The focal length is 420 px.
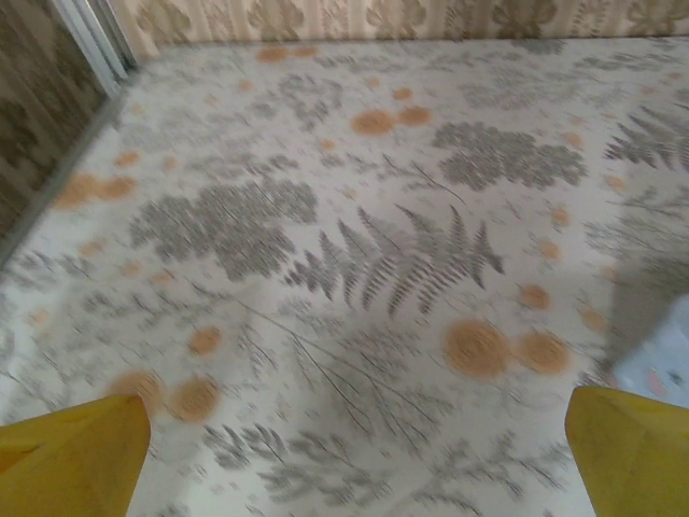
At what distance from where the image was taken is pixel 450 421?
0.780ft

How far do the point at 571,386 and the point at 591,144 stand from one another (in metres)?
0.226

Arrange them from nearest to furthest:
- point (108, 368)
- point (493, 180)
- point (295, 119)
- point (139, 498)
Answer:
point (139, 498), point (108, 368), point (493, 180), point (295, 119)

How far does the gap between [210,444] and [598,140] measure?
0.387 m

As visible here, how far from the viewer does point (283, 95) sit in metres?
0.440

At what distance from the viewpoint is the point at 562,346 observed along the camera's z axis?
0.259 meters

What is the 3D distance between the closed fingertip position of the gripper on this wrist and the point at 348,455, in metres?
0.156

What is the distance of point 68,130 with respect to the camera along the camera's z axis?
1.598ft

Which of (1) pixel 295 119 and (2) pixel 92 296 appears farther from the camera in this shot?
(1) pixel 295 119

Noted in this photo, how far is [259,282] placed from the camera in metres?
0.303

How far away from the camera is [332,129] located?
1.314ft

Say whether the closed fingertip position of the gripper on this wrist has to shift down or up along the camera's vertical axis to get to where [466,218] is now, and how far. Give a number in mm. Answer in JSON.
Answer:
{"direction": "up", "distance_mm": 66}

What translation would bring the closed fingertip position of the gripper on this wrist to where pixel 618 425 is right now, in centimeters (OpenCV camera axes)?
(4.8, -0.4, -1.7)

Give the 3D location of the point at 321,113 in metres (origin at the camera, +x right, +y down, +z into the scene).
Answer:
(-0.027, -0.145, 0.417)

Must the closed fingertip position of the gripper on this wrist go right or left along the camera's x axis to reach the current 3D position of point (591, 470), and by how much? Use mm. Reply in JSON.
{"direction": "right", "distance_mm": 48}

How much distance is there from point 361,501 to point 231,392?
3.86 inches

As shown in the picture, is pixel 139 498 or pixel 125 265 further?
pixel 125 265

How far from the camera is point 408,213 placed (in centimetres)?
33.1

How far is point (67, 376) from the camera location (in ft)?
0.885

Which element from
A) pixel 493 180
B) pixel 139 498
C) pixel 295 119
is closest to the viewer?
pixel 139 498

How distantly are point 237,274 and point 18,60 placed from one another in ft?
1.151

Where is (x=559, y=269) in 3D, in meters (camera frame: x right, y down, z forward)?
(0.147, 0.007, 0.291)

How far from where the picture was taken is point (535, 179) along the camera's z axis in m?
0.343

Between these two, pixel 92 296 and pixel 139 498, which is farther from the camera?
pixel 92 296

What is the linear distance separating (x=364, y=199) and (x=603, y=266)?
181 mm

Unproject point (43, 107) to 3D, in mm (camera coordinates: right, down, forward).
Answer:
(-333, -166, 453)

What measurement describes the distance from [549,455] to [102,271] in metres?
0.325
